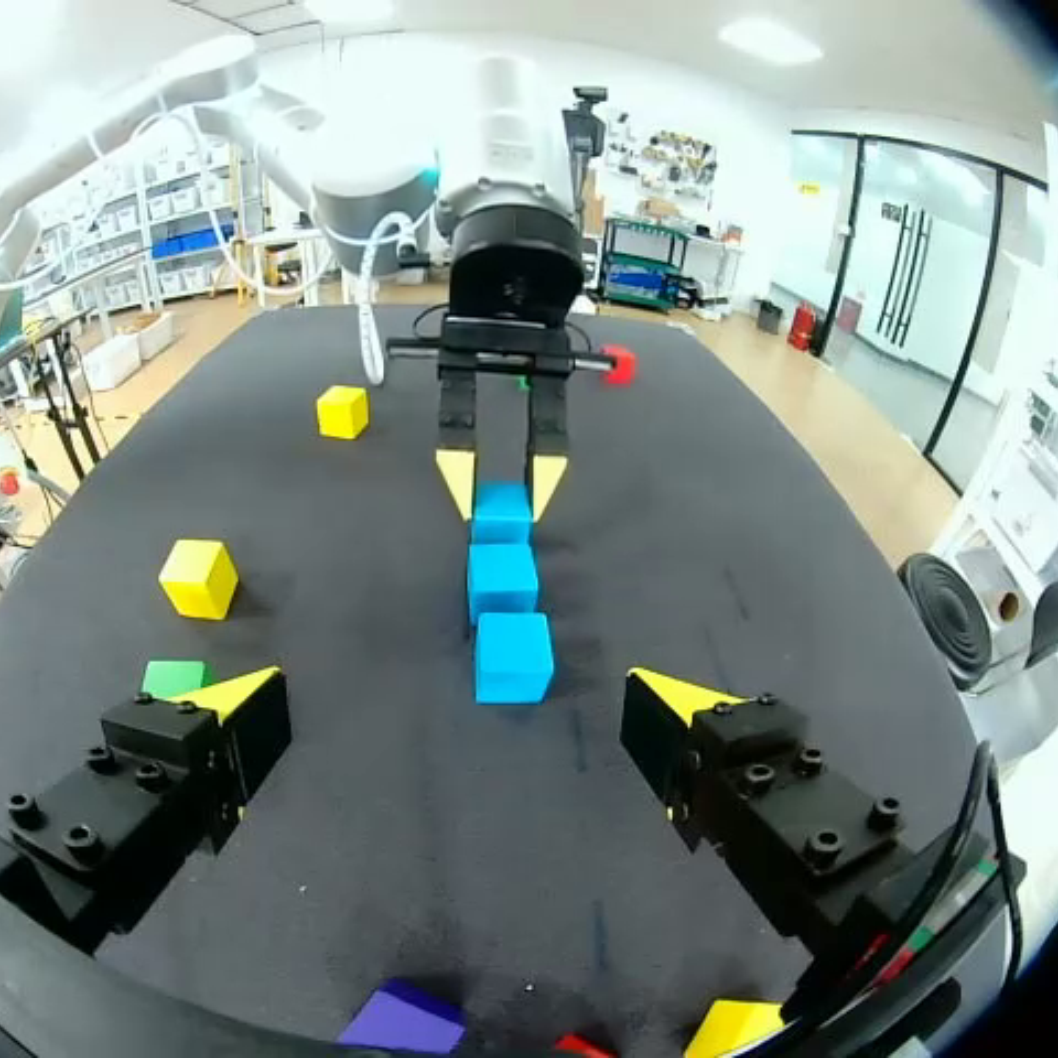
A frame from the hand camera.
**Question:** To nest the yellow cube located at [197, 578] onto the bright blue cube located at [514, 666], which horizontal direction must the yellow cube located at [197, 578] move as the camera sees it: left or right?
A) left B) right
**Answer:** B

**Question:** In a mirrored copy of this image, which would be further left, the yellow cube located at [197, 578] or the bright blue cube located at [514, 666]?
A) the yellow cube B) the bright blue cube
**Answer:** B

